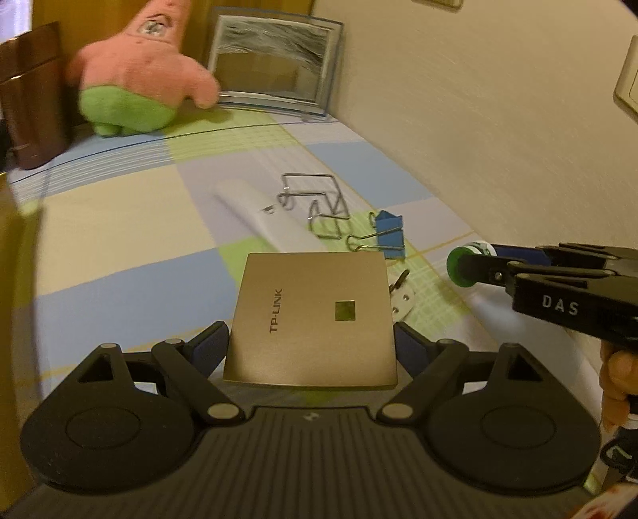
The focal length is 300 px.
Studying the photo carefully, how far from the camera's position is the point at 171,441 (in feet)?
0.152

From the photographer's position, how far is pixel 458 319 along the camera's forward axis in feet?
0.778

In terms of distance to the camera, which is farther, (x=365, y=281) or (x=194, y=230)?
(x=194, y=230)

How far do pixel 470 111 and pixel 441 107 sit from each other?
0.044 m

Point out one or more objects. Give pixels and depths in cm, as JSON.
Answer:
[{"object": "gold tp-link plate", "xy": [313, 319], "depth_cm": 15.2}, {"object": "checked cloth", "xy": [120, 224], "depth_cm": 23.3}]

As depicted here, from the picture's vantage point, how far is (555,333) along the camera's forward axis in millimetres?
246

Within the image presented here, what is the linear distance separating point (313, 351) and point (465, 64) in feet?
1.181

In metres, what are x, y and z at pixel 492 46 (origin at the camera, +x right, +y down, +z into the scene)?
(0.210, -0.240, 0.233)

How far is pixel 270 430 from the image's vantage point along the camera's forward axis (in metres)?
0.054

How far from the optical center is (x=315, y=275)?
0.171 meters

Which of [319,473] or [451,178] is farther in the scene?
[451,178]

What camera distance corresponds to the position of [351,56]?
414mm

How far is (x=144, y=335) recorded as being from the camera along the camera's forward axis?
17.3cm

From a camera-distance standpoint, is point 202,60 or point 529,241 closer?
point 529,241

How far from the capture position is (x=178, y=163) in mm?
310

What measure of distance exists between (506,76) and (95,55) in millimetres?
513

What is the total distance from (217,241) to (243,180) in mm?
82

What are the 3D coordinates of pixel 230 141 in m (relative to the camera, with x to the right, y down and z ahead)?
(-0.105, -0.147, 0.362)
